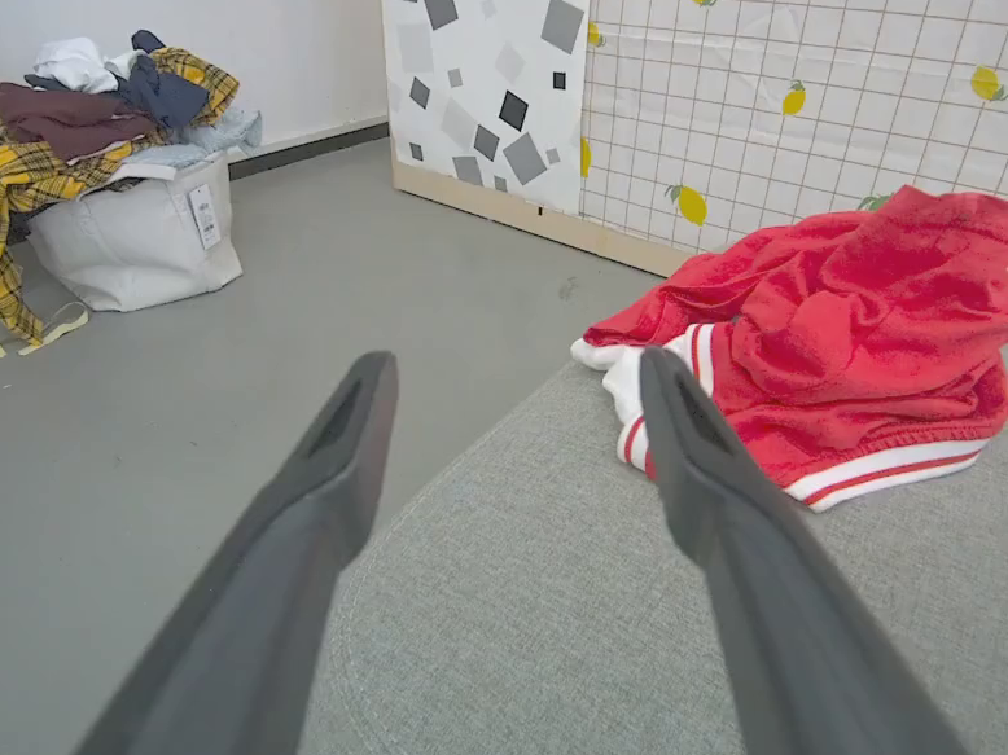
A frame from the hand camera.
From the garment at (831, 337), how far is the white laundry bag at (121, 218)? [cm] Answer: 115.0 centimeters.
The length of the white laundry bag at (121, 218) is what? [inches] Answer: 13.5 inches.
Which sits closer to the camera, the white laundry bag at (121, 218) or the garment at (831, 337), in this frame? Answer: The garment.
